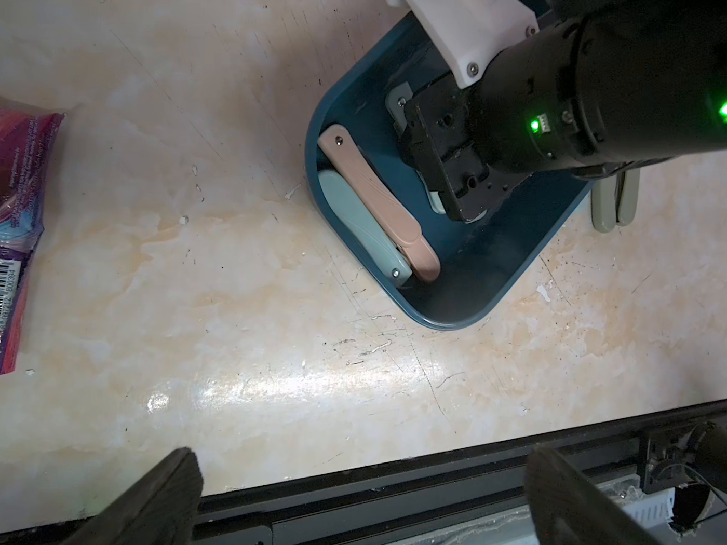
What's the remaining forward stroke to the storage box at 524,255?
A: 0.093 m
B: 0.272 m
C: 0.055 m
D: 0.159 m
D: 0.159 m
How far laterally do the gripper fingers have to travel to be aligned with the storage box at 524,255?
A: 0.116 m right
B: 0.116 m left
A: 0.116 m right
